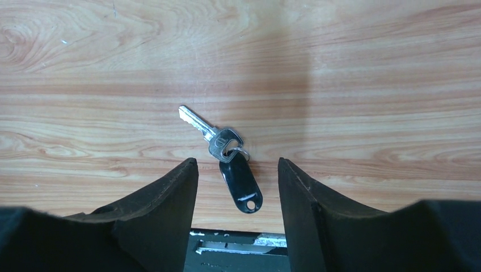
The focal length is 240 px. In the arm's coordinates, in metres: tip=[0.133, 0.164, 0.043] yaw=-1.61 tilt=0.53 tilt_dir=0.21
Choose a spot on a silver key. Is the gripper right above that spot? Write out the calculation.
Silver key: pixel (207, 129)
Spot straight below the gripper: (236, 144)
Error right in the image ≈ -0.020 m
Error up in the image ≈ 0.010 m
Image right, in the arm's axes = (cos(yaw), sin(yaw)) = (cos(-1.61), sin(-1.61)) = (-0.039, -0.999)
Image up, in the arm's axes = (-sin(yaw), cos(yaw)) = (0.999, -0.039)
Move = error right * image right + error up * image up = -0.020 * (-0.039, -0.999) + 0.010 * (0.999, -0.039) = (0.011, 0.020) m
New position = tip + move = (0.133, 0.164) + (0.011, 0.020) = (0.144, 0.184) m
Distance to move = sqrt(0.011^2 + 0.020^2) = 0.023 m
Lined up (within 0.02 m)? 0.023 >= 0.02, so no
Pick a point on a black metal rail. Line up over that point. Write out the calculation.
Black metal rail: pixel (238, 243)
Spot straight below the gripper: (236, 144)
Error right in the image ≈ 0.001 m
Error up in the image ≈ -0.098 m
Image right, in the arm's axes = (cos(yaw), sin(yaw)) = (cos(-1.61), sin(-1.61)) = (-0.039, -0.999)
Image up, in the arm's axes = (-sin(yaw), cos(yaw)) = (0.999, -0.039)
Move = error right * image right + error up * image up = 0.001 * (-0.039, -0.999) + (-0.098) * (0.999, -0.039) = (-0.098, 0.003) m
New position = tip + move = (0.133, 0.164) + (-0.098, 0.003) = (0.035, 0.167) m
Distance to move = sqrt((-0.098)^2 + 0.003^2) = 0.098 m
Lined up before the move (within 0.02 m)? 0.098 >= 0.02, so no
